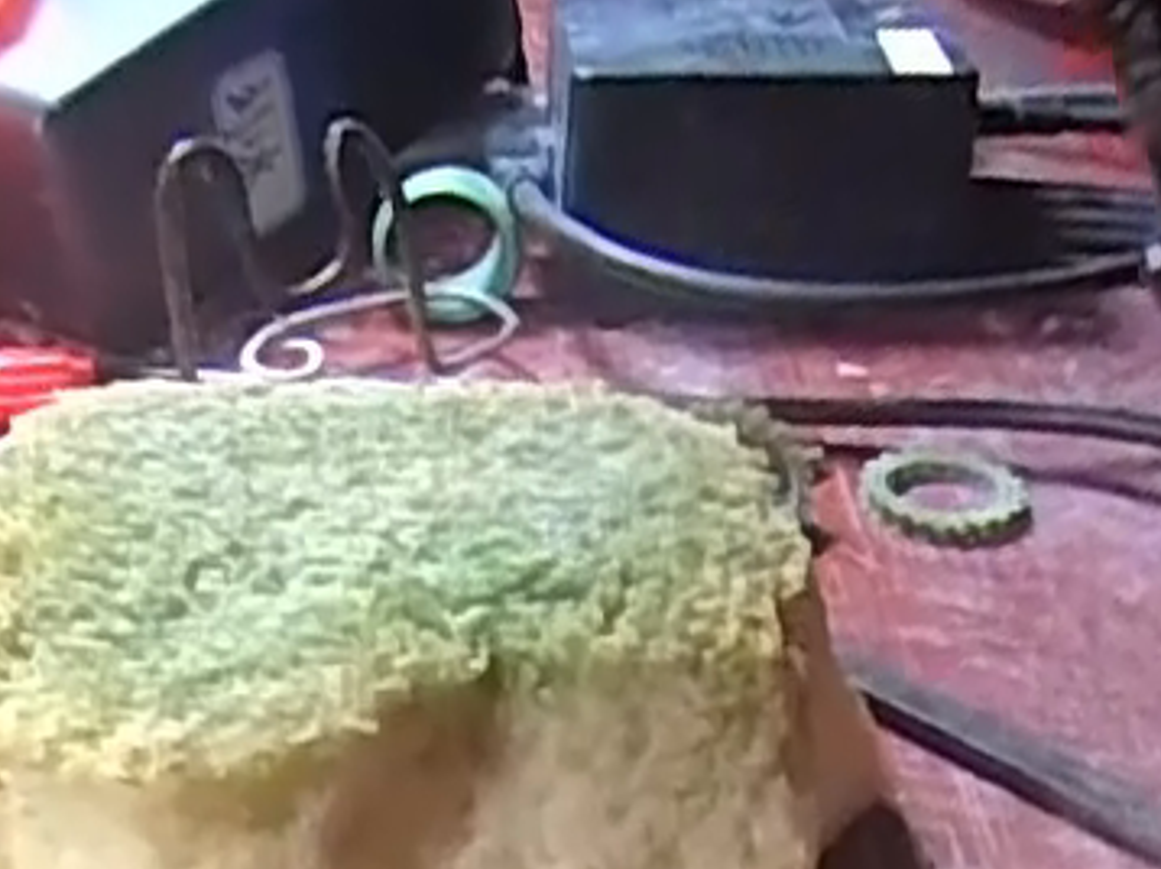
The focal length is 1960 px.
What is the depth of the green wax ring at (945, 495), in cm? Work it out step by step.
Opposite edges: (859, 489), (1030, 500)
Physical size ≈ 2.9 cm
Apparent size = sqrt((1030 - 859)^2 + (500 - 489)^2) = 171 px
Depth = focal length * physical size / apparent size = 1960 * 2.9 / 171 = 33.2 cm
